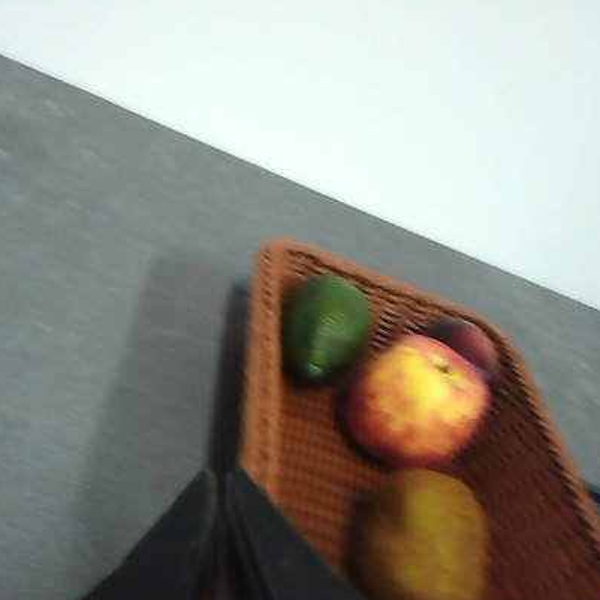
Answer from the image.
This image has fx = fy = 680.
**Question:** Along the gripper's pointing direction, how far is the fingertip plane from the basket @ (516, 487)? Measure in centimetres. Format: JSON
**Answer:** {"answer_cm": 22.9}

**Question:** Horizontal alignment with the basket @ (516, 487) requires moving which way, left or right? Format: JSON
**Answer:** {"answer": "right"}

